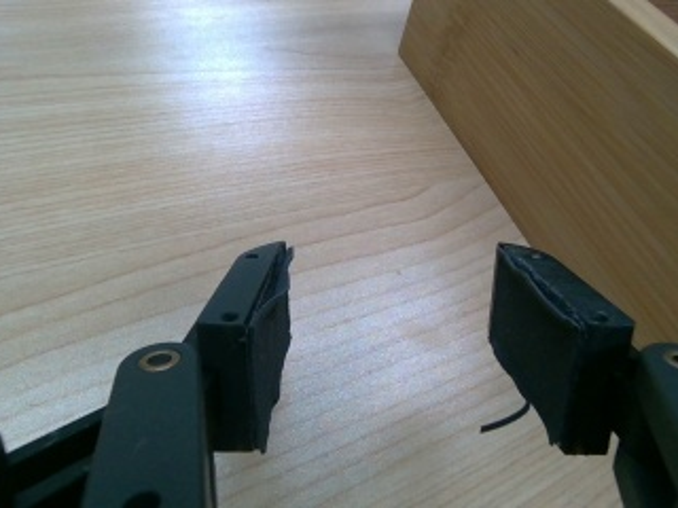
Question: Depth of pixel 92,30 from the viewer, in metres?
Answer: 0.195 m

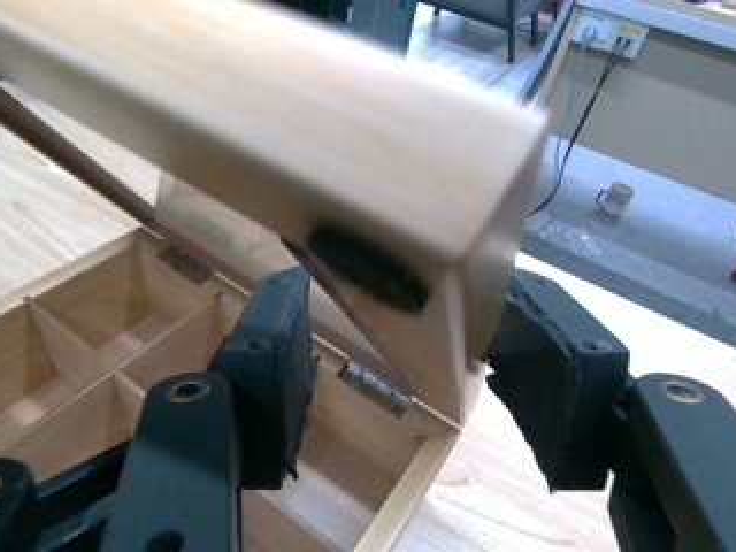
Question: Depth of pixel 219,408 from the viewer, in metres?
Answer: 0.063 m

